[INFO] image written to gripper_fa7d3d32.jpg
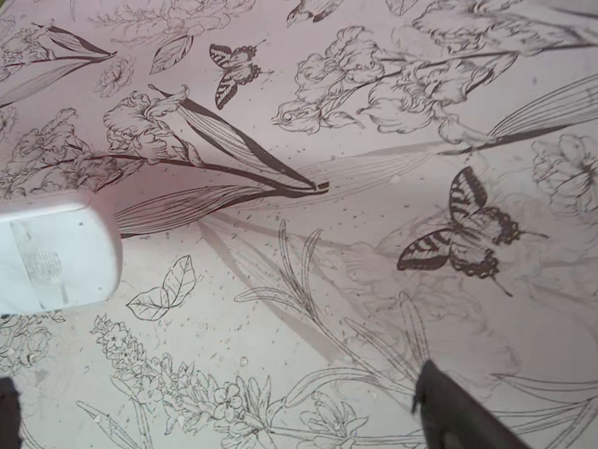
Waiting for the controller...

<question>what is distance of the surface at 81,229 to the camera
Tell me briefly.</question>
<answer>About 17.0 cm from the camera.</answer>
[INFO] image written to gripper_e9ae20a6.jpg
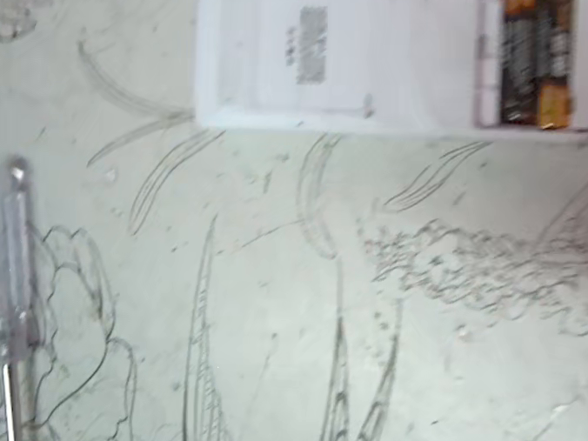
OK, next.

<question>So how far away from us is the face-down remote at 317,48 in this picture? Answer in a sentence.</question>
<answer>Its depth is about 19.7 cm.</answer>
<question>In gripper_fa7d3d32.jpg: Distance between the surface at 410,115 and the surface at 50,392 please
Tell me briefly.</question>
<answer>About 36.7 cm.</answer>
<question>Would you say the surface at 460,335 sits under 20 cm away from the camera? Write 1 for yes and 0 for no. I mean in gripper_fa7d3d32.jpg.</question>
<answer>0</answer>
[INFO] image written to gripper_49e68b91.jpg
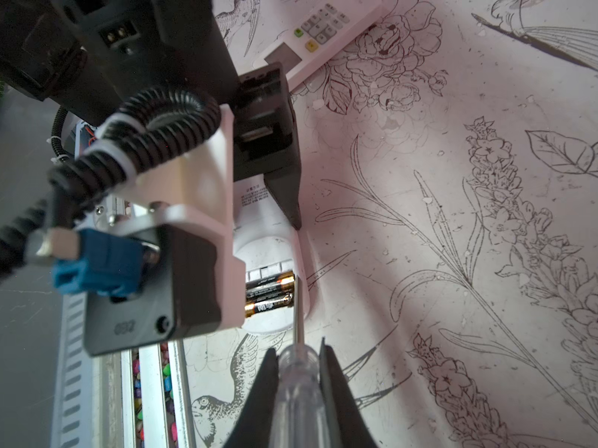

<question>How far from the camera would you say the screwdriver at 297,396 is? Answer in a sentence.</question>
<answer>I'd estimate 7.3 cm.</answer>
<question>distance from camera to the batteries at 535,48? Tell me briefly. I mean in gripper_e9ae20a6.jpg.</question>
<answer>Close to 16.4 cm.</answer>
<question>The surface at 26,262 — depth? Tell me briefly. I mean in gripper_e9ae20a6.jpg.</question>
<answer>28.4 cm from the camera.</answer>
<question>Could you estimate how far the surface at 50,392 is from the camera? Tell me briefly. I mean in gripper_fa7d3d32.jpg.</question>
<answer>About 31.5 cm from the camera.</answer>
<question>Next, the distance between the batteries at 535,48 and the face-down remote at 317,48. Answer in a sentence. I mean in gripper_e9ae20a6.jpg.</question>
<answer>It's about 7.2 cm.</answer>
